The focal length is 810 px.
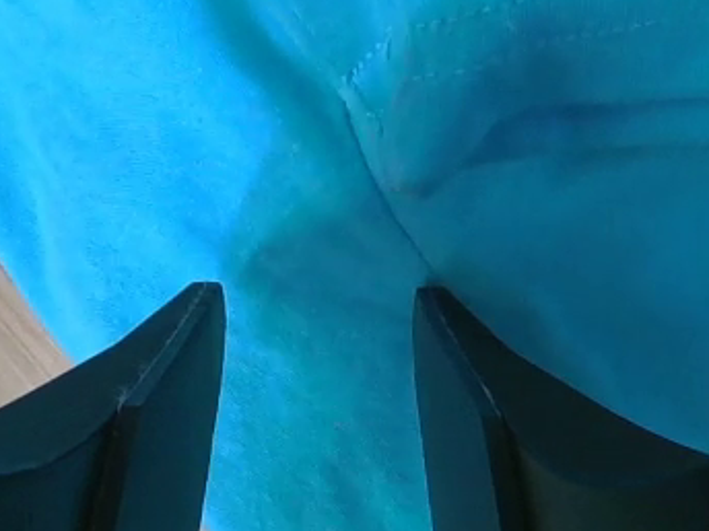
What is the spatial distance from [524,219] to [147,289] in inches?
3.19

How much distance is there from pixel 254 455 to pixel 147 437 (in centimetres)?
8.1

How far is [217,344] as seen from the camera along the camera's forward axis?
143 millimetres

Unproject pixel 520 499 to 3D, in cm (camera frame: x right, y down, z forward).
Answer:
(1.4, 2.0, 7.1)

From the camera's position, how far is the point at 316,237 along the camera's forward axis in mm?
149

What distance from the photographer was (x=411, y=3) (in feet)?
0.393

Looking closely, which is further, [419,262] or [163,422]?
[419,262]

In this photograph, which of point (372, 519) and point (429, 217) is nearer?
point (429, 217)

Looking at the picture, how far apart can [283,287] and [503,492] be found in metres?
0.085

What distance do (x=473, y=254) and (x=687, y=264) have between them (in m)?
0.033

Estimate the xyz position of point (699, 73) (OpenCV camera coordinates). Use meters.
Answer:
(0.049, -0.027, 0.113)

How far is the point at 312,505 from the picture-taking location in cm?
16.7

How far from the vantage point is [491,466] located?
0.265 ft

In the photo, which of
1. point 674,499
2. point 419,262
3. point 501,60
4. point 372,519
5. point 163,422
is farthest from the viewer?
point 372,519

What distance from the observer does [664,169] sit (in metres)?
0.123

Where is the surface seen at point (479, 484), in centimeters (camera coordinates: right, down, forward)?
(1.3, 2.3, 8.8)

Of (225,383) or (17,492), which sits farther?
(225,383)

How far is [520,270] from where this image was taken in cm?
13.5

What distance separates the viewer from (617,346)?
0.131 metres

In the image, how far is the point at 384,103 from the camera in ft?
0.419

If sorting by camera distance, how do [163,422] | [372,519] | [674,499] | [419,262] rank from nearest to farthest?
[674,499]
[163,422]
[419,262]
[372,519]

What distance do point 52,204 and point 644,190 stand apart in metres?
0.125

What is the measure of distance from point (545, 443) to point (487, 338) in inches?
1.47
